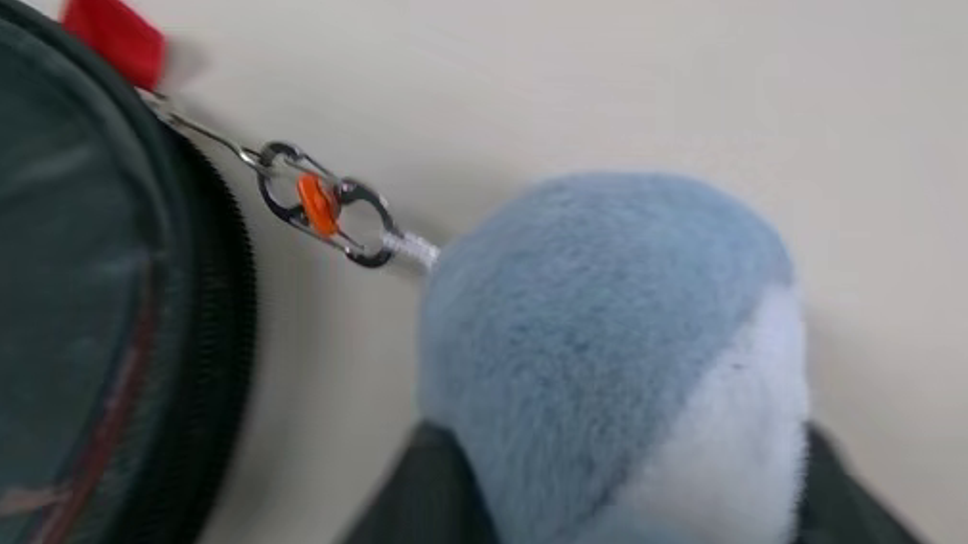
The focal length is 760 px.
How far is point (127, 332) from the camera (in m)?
0.110
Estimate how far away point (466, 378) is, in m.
0.078
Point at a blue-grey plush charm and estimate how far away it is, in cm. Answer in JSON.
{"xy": [612, 353], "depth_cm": 7.0}
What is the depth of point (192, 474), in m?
0.106
